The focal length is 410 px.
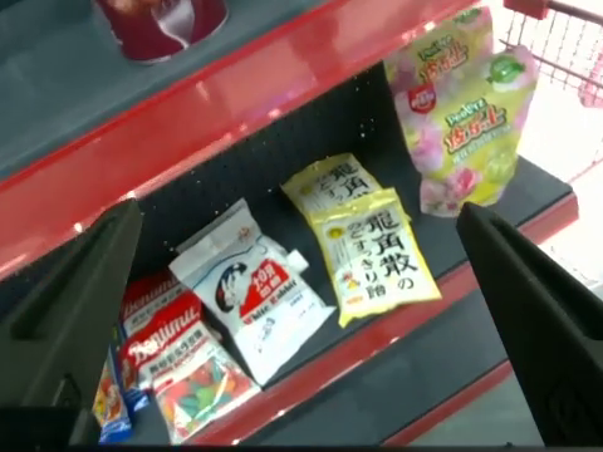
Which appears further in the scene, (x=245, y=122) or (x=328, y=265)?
(x=328, y=265)

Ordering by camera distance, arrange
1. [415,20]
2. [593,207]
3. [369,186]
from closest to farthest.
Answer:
1. [415,20]
2. [369,186]
3. [593,207]

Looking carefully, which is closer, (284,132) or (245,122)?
(245,122)

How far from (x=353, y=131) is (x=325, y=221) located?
0.604ft

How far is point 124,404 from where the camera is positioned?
52.4 centimetres

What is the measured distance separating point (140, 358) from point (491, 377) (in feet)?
2.236

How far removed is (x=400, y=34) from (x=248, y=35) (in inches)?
3.40

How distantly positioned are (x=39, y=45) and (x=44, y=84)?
0.079 meters

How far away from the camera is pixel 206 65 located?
20.7 cm

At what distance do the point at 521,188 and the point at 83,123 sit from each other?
0.599 metres

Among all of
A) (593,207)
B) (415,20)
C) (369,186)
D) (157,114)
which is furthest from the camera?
(593,207)

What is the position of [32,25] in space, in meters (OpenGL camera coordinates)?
(-0.227, 0.169, -0.337)

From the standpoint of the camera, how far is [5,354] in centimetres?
7.1

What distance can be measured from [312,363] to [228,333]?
0.124 meters

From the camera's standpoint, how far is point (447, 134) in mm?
533

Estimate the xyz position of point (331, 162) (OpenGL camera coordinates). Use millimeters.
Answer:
(48, 104, -703)

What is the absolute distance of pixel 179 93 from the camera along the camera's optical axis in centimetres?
20.3

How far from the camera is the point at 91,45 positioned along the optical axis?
0.263 m

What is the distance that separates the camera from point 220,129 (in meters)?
0.215

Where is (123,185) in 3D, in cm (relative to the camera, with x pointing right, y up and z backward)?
(-9.0, 2.0, -20.5)

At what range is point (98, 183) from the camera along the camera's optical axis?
0.659ft

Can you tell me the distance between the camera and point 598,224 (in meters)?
1.106

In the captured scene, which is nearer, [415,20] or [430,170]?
[415,20]
